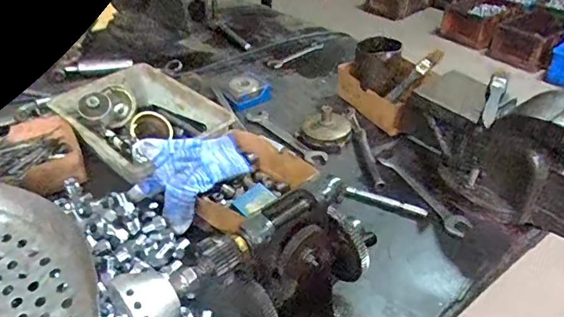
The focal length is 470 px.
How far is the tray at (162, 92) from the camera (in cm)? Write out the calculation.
Endpoints: (47, 104), (234, 121)
Physical size ≈ 27.8 cm
Size in pixels = √((234 - 47)² + (121 - 104)²) = 188 px
Depth = focal length · physical size / size in pixels = 470 · 27.8 / 188 = 69.5 cm
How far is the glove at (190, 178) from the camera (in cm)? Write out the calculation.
Endpoints: (134, 158), (247, 158)
Physical size ≈ 14.6 cm
Size in pixels = 247 - 134 = 113 px
Depth = focal length · physical size / size in pixels = 470 · 14.6 / 113 = 60.7 cm
